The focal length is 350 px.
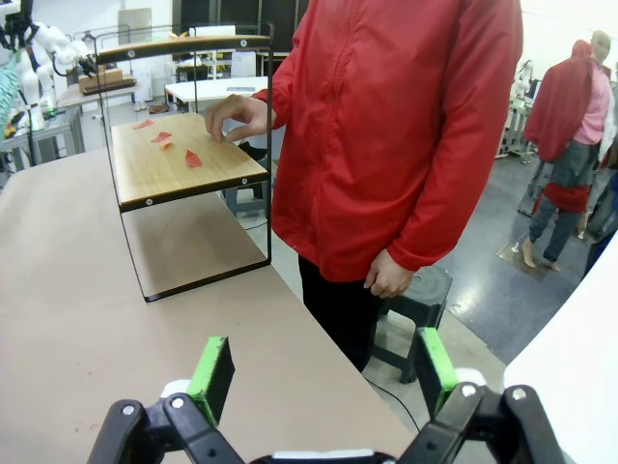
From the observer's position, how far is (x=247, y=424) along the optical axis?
33.3 centimetres

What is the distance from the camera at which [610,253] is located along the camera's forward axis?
65.9 cm

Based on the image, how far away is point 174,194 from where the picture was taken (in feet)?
1.352

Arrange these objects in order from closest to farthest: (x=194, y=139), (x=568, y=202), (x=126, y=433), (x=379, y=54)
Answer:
(x=126, y=433)
(x=379, y=54)
(x=194, y=139)
(x=568, y=202)

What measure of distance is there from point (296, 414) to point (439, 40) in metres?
0.500

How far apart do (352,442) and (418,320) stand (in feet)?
3.176

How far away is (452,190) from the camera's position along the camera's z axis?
0.456 metres

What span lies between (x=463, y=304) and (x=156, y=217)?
5.583 ft

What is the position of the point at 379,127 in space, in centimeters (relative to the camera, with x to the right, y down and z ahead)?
(10.0, -16.4, 47.6)

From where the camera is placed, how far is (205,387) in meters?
0.104

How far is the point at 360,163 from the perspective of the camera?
0.515 m

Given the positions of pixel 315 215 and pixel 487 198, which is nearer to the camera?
pixel 315 215

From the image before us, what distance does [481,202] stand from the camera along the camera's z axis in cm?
291.5

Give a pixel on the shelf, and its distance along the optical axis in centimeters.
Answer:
[184, 169], 46.5 centimeters

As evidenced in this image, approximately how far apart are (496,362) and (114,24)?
6.602 metres

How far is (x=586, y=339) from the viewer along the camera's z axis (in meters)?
0.433

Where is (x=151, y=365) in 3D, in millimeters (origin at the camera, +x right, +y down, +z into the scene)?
(-195, 153, 380)

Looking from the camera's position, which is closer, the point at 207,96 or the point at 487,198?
the point at 207,96
